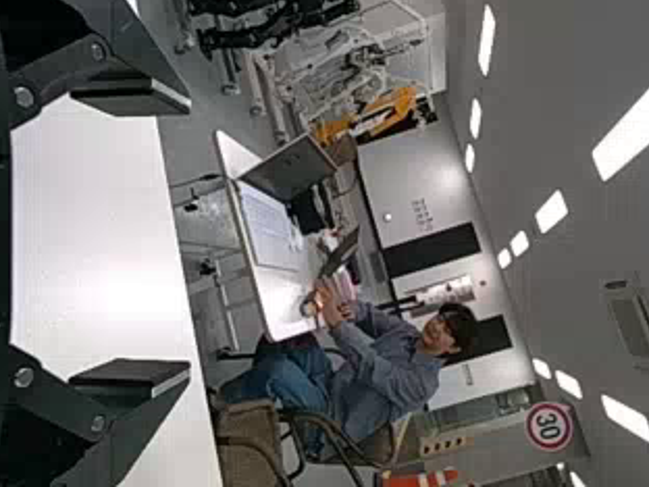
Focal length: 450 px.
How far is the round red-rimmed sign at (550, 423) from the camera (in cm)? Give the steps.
Real size ≈ 45.5 cm
Edge pixels: (550, 402), (550, 450)
Size in pixels = 450 - 402 = 48 px
Depth = focal length * real size / size in pixels = 450 * 45.5 / 48 = 426.6 cm
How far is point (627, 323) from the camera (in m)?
4.052
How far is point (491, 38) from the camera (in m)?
5.646
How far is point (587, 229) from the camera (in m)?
4.453
